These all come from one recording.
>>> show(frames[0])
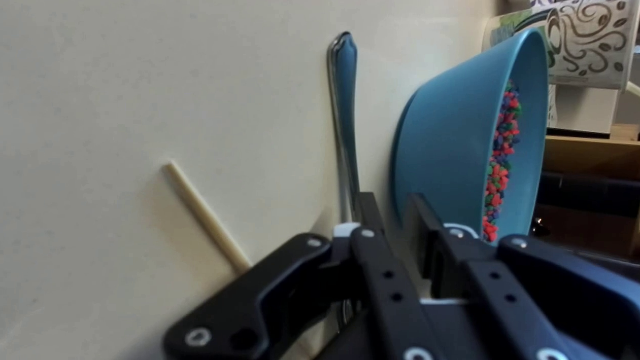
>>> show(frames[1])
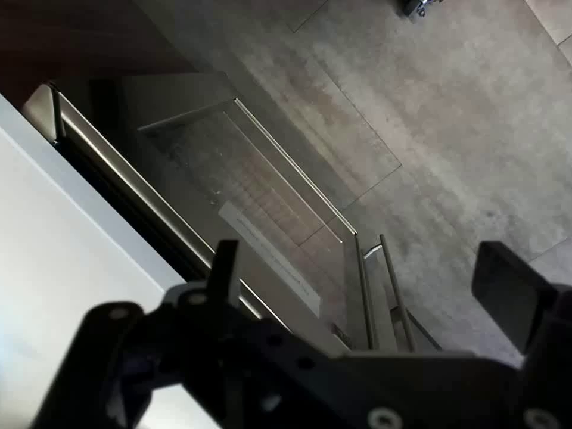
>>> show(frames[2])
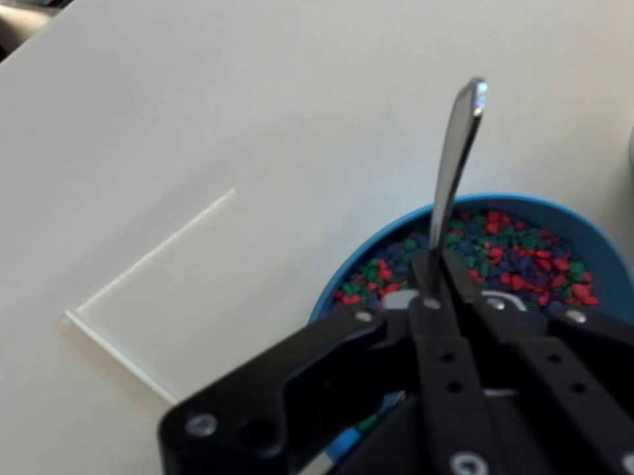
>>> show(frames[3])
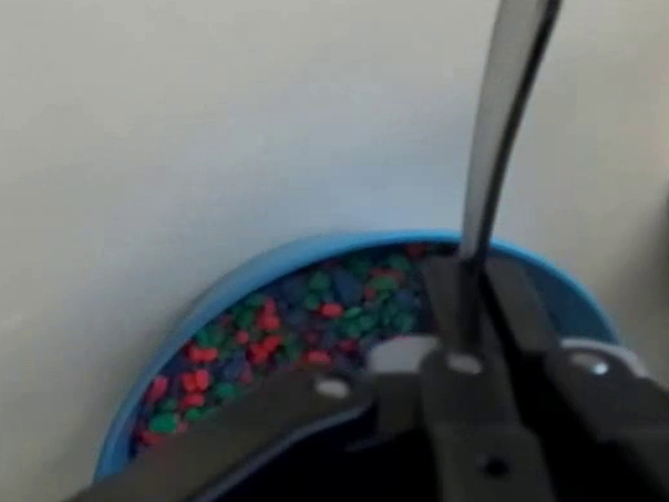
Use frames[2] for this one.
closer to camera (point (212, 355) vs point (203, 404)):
Point (203, 404)
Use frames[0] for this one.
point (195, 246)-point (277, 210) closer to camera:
Point (195, 246)
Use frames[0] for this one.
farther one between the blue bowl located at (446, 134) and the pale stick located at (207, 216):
The blue bowl
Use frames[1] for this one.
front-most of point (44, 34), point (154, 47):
Point (44, 34)
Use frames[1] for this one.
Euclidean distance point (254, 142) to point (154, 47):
0.31 m
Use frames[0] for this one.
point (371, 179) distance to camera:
0.22 m
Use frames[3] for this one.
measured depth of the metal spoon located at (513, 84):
0.14 m
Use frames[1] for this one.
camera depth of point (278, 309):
0.49 m
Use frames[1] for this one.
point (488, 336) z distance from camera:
1.37 m
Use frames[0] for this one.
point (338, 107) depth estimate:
0.18 m
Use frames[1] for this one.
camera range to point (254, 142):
1.07 m
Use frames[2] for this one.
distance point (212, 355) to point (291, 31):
0.19 m
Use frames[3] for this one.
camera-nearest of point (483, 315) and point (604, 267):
Point (483, 315)
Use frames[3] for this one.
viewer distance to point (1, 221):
0.29 m
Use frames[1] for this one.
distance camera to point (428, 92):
1.14 m
